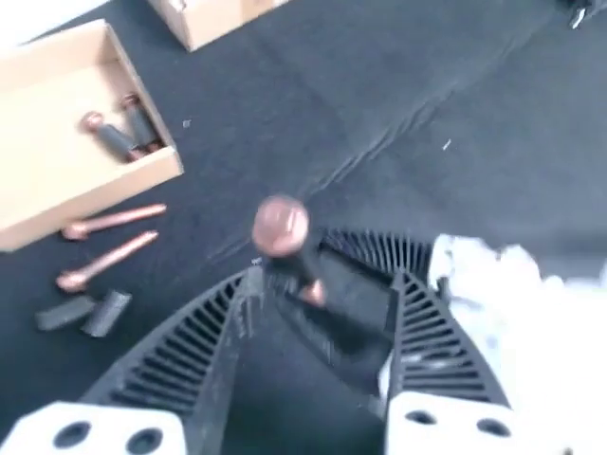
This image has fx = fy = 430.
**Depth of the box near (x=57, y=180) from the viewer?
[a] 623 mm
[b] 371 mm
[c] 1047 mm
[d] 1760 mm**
b

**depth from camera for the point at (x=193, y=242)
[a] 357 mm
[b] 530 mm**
a

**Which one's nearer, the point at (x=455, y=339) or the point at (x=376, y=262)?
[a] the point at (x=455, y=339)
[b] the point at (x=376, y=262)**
a

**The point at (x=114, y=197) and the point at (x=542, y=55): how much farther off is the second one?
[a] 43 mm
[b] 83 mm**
b

